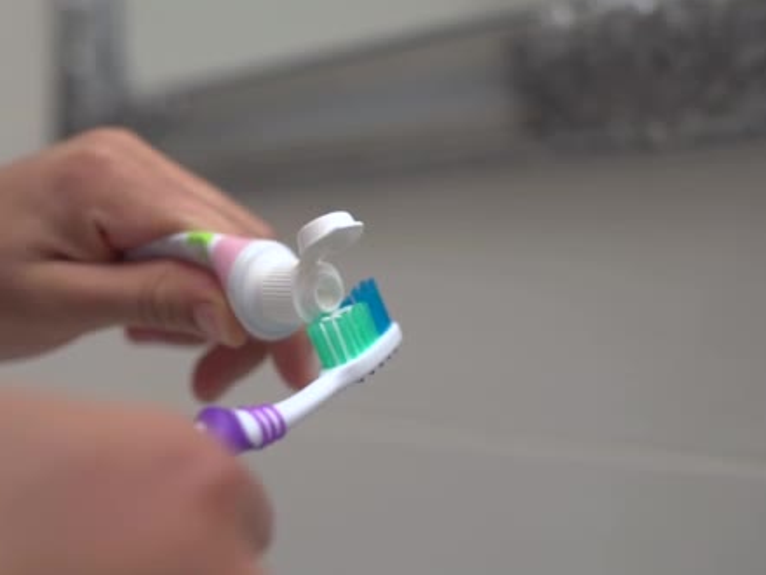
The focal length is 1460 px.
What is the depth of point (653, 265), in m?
0.612
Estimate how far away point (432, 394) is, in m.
0.680
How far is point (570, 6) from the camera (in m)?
0.632
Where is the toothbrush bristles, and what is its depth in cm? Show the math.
Location: (350, 326)
Endpoints: (319, 358), (380, 295)
Span in pixels = √((380 − 319)² + (358 − 295)²) = 88 px
Real span ≈ 3.0 cm
Distance from the camera = focal length × real span / span in pixels = 1460 × 3.0 / 88 = 49.8 cm
